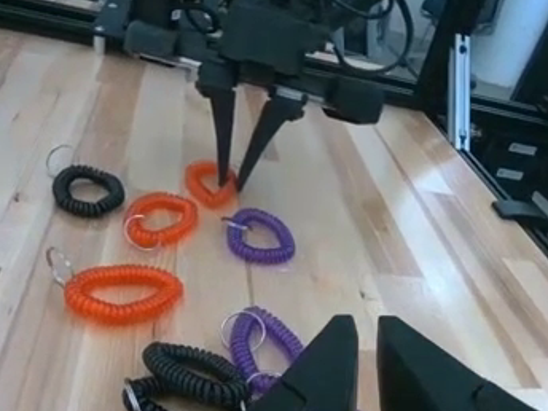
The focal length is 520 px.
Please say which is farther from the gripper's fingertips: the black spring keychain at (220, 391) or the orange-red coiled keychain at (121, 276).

The orange-red coiled keychain.

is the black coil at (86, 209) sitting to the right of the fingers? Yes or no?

No.

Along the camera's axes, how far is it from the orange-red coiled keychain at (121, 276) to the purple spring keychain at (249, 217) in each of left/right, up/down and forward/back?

0.061 metres to the right, 0.038 metres up, 0.079 metres forward.

